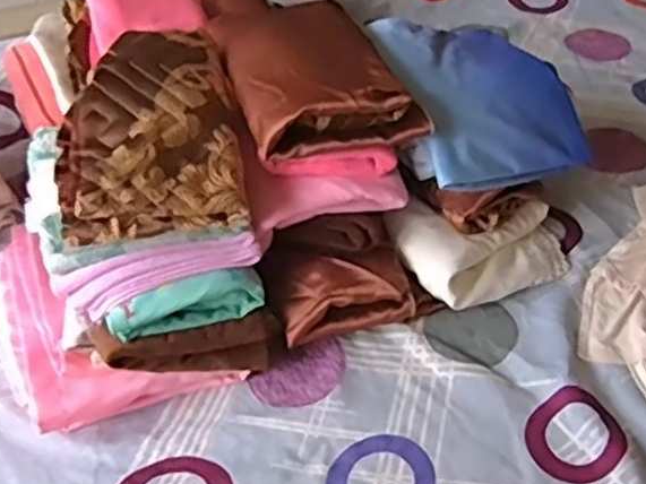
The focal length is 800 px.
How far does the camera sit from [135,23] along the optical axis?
34.22 inches

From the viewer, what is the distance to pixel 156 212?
65.0cm

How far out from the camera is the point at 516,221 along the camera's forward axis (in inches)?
32.58

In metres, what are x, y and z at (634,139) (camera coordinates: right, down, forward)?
(0.391, -0.128, 0.975)

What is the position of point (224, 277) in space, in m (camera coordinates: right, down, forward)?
(-0.083, 0.032, 0.696)

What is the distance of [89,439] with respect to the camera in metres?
0.710

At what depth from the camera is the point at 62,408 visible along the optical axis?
2.238 feet

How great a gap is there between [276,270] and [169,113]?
171mm

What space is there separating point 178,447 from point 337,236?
23.6 centimetres

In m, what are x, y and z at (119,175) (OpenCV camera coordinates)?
(-0.158, -0.051, 0.655)

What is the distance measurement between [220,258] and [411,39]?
306 millimetres

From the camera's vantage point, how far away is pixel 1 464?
69.7 cm

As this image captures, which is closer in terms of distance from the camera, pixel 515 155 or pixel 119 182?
pixel 119 182

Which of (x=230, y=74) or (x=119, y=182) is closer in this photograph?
(x=119, y=182)

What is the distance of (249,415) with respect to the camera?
2.350 feet

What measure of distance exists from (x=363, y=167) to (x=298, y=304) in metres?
0.138

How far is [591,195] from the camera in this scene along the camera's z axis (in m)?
0.903

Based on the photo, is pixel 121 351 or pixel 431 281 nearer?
pixel 121 351

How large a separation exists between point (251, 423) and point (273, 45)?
13.30 inches

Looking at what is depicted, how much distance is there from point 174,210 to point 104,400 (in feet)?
0.588

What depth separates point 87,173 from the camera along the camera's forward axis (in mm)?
657
